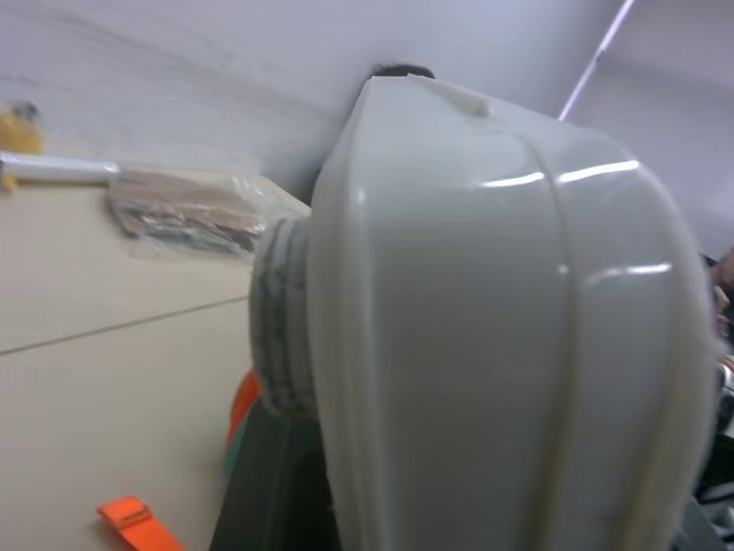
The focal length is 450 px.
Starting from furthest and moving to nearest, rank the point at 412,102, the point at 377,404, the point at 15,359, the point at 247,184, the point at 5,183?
1. the point at 247,184
2. the point at 5,183
3. the point at 15,359
4. the point at 412,102
5. the point at 377,404

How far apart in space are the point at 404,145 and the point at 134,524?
0.269 metres

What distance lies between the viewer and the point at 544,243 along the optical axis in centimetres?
5.3

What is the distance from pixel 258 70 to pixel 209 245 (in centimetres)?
42.9

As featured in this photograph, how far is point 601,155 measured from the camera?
0.063m

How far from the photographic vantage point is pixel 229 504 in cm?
6.3

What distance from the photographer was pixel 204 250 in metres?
0.523

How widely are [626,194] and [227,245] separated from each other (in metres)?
0.538

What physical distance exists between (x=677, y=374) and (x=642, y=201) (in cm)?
2.1

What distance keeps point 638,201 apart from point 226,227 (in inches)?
22.56

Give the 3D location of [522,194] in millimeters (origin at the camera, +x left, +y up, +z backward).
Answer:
(-19, 10, -56)

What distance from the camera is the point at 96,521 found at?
238mm

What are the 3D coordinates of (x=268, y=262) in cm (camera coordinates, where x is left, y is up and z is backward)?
(1.2, 0.2, -5.7)

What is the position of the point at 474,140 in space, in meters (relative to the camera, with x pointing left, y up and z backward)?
(-0.016, 0.020, -0.066)

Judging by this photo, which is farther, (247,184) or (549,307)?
(247,184)

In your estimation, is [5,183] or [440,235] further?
[5,183]

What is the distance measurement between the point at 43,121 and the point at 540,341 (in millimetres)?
672

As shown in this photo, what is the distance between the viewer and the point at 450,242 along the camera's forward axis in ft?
0.174

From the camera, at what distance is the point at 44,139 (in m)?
0.545

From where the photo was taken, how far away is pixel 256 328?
58 millimetres

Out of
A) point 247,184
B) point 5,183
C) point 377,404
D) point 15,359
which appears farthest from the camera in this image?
point 247,184

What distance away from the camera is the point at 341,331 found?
0.168 feet

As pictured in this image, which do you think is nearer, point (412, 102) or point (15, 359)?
point (412, 102)
